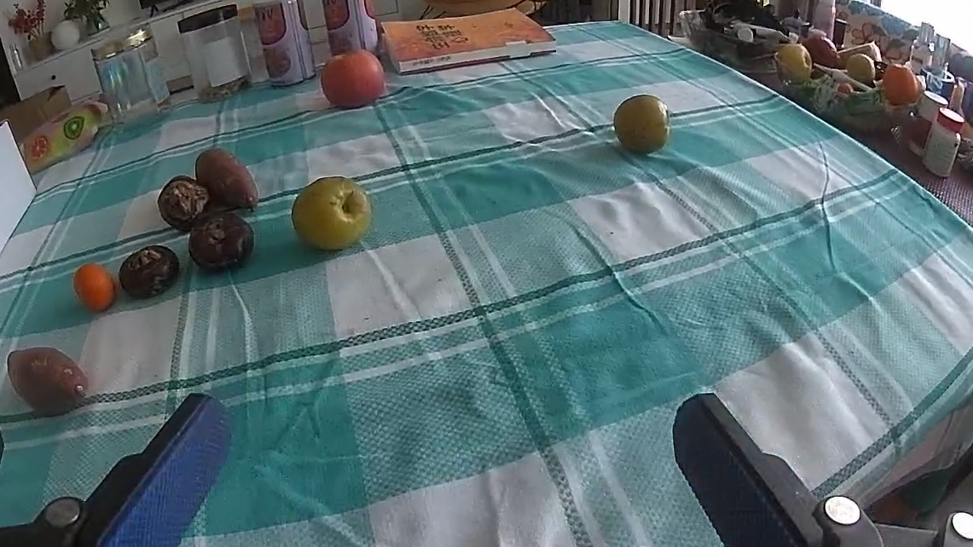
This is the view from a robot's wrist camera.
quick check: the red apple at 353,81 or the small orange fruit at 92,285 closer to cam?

the small orange fruit

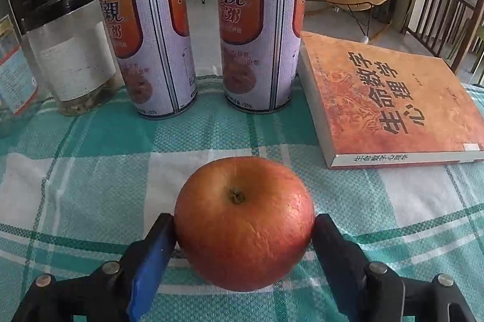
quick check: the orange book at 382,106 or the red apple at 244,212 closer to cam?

the red apple

